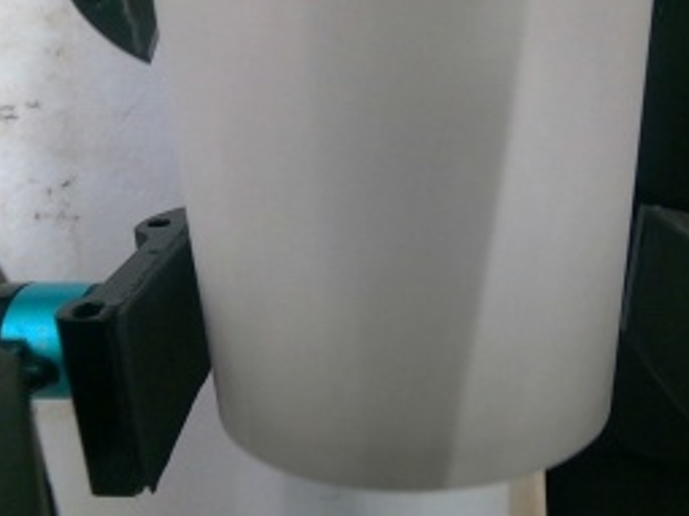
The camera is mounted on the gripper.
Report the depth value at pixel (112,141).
about 0.194 meters
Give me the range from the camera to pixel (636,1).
about 0.065 meters
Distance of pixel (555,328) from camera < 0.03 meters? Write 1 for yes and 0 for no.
0
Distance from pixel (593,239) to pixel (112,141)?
about 0.167 meters
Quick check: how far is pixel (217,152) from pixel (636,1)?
about 0.052 meters
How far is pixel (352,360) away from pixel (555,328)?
about 0.025 meters
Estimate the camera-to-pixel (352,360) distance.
about 0.070 meters
